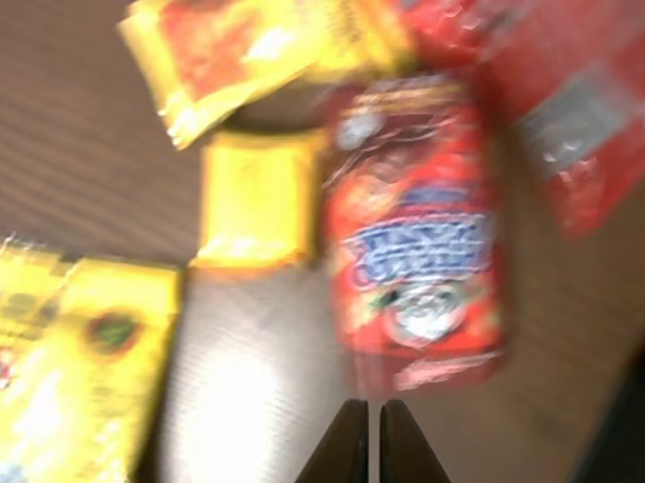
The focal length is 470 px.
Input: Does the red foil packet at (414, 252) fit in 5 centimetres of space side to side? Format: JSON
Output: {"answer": false}
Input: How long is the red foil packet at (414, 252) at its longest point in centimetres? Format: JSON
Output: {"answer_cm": 13.8}
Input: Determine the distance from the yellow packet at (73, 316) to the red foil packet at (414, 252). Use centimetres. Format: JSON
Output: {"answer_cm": 18.3}
